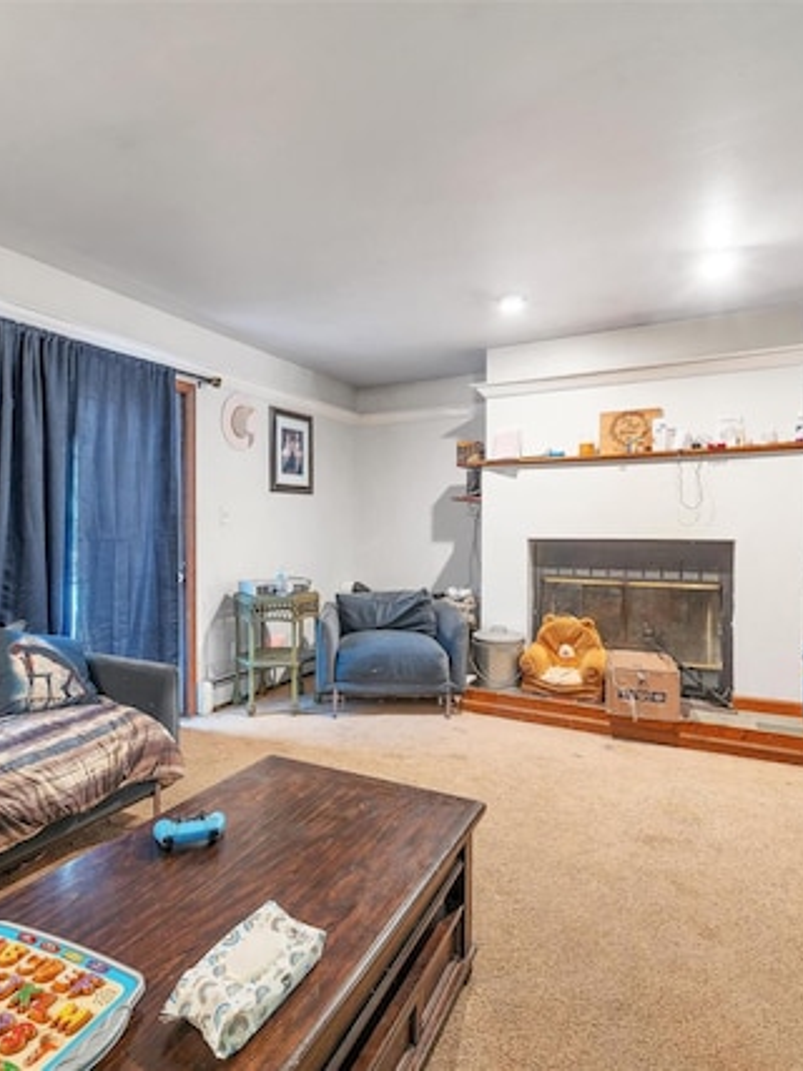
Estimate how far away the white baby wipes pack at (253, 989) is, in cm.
94.9
